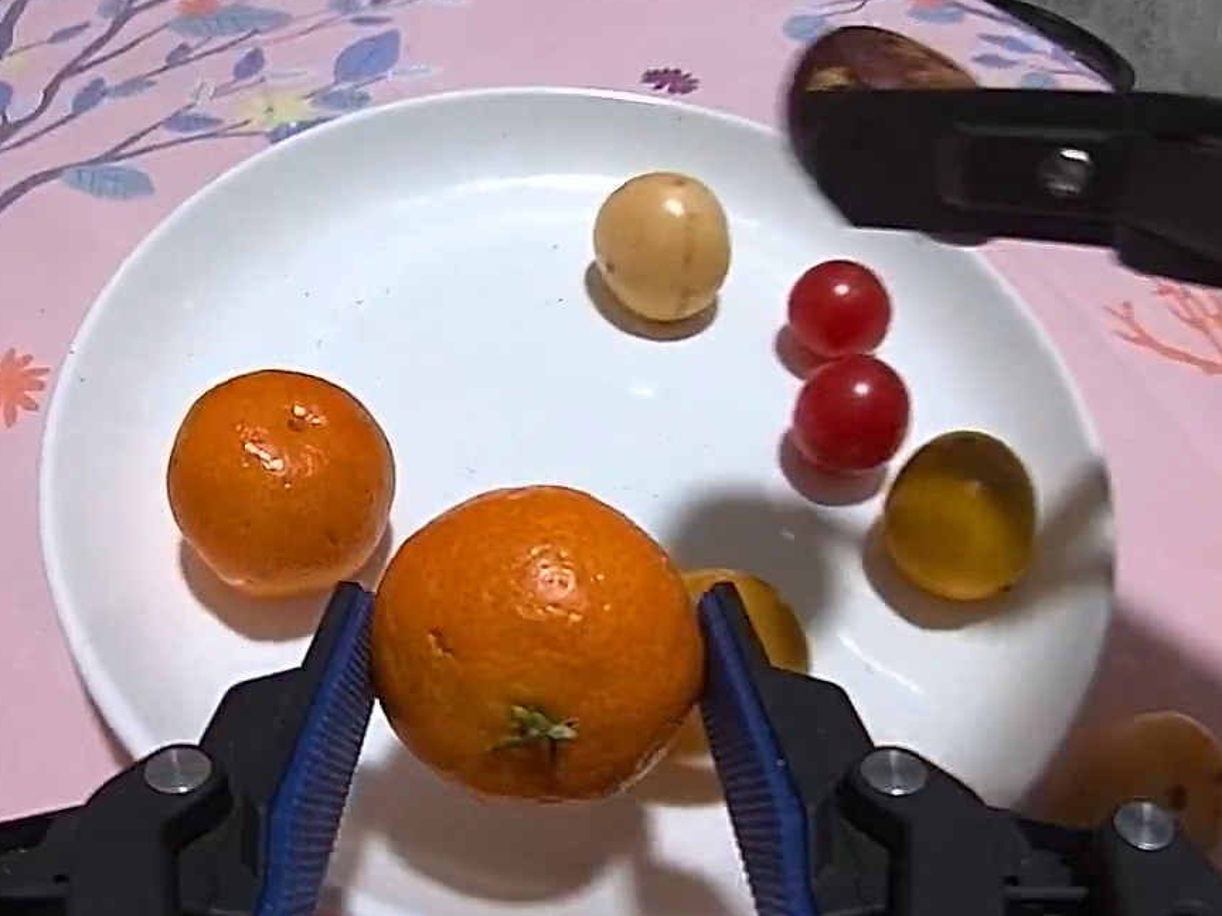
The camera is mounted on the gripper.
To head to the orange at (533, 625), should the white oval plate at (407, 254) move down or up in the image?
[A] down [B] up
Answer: A
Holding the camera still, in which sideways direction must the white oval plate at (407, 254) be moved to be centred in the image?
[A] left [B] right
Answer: B
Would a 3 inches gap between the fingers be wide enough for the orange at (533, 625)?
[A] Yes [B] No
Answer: A
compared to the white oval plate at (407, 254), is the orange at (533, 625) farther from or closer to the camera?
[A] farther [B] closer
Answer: B
